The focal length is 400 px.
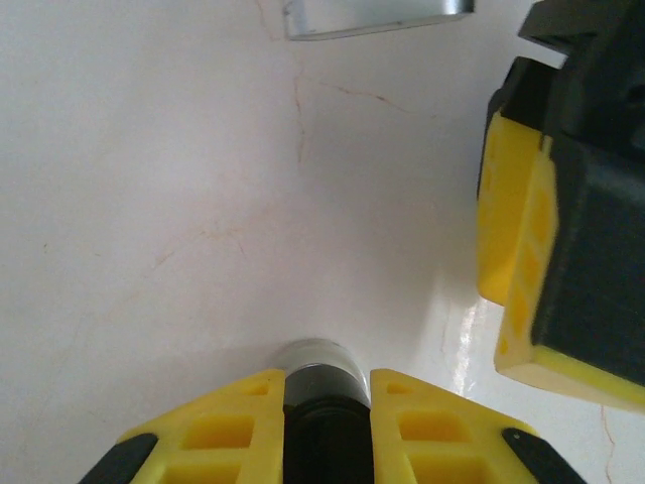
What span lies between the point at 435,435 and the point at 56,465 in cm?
12.5

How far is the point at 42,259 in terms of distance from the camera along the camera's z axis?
0.136m

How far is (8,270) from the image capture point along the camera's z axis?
134 mm

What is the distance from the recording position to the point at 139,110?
5.87 inches

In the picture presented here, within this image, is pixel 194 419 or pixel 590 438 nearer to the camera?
pixel 194 419

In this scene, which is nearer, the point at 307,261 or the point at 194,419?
the point at 194,419

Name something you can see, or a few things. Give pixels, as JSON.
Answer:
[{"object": "slim silvery bar", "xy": [378, 14]}]

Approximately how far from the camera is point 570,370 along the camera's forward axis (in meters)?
0.072

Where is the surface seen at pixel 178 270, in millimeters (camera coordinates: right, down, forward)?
(-51, 10, 141)

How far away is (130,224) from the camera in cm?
14.2

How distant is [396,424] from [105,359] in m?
0.109

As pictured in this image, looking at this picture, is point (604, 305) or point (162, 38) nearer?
point (604, 305)

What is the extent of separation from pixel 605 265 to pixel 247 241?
11.0cm

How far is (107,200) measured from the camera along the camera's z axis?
0.142m

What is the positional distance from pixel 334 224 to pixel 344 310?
0.032 metres

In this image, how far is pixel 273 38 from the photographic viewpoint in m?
0.161

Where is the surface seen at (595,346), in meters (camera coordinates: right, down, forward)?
(0.048, 0.018, 0.069)

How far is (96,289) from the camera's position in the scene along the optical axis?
13.7cm
